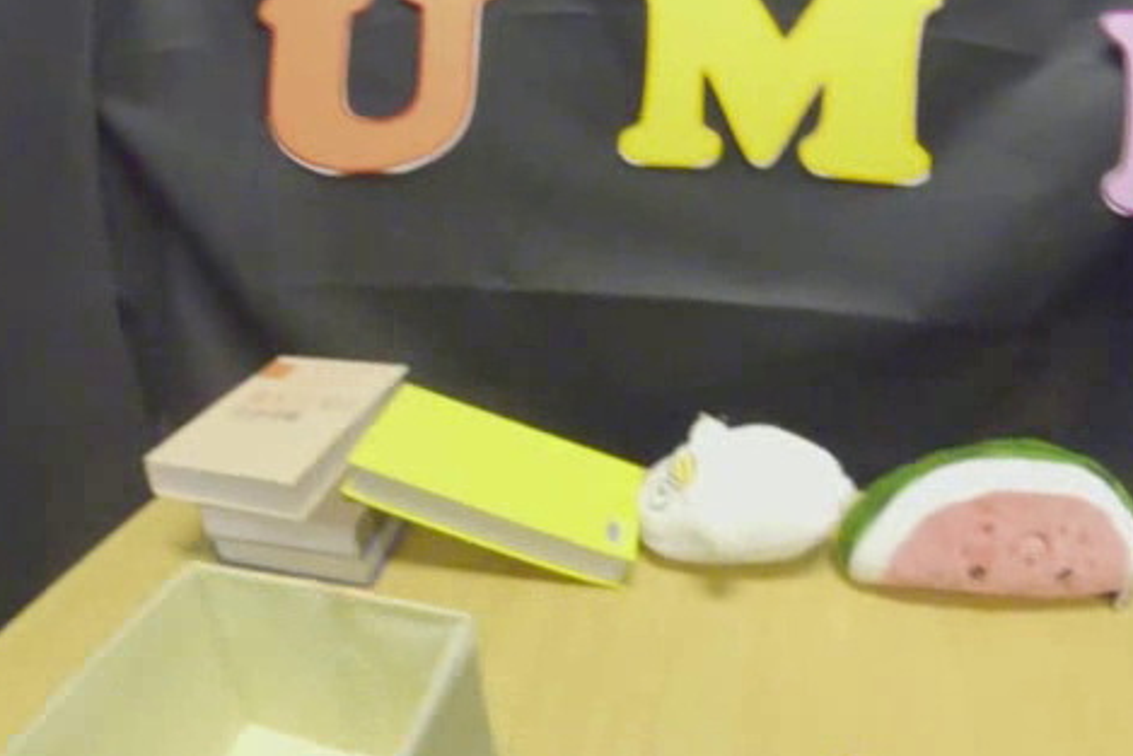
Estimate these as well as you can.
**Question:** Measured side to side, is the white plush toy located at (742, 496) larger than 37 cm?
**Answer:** no

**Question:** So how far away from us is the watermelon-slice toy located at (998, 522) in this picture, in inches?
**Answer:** 24.4 in

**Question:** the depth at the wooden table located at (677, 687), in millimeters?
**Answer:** 559 mm

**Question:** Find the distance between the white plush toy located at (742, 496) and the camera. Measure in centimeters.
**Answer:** 66.0 cm

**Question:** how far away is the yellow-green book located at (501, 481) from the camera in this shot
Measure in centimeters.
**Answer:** 67.3 cm

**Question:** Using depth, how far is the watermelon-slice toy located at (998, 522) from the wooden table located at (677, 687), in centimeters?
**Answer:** 31.5 cm

